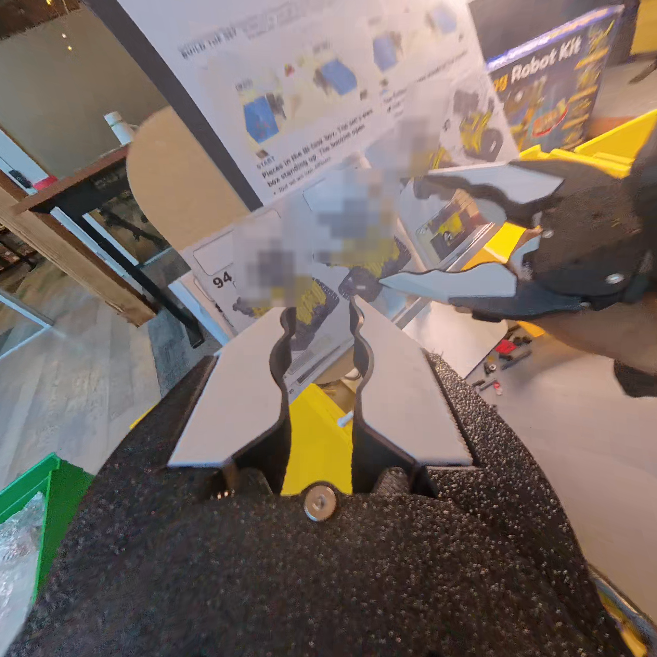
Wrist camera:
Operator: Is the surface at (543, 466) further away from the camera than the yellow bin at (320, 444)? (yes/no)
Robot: no
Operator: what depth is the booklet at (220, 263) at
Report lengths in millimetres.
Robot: 195 millimetres
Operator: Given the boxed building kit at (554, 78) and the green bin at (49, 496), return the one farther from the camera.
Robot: the boxed building kit
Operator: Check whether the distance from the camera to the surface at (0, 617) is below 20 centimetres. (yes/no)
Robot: no
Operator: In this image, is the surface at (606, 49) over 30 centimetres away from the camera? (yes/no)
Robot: yes
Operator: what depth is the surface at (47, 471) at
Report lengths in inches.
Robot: 15.7 inches
